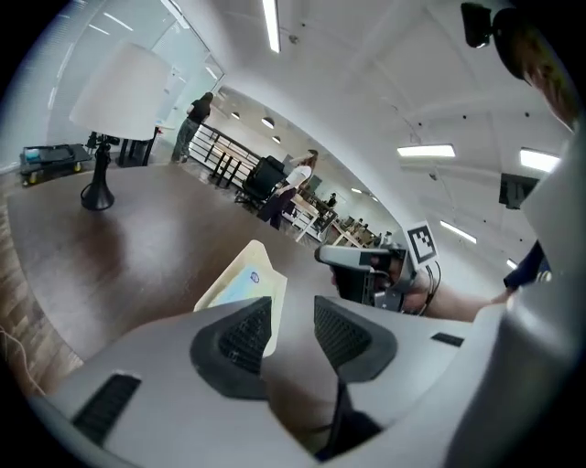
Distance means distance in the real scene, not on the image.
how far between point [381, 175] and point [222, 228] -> 445.9 centimetres.
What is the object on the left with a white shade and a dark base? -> It is a table lamp.
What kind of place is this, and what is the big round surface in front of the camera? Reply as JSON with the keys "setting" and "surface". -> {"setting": "open indoor office or workspace", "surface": "brown tabletop"}
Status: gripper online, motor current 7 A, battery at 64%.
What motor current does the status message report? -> 7 A
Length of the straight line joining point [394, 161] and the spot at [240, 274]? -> 487.7 centimetres.
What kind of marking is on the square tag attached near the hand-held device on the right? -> A black and white square-grid marker
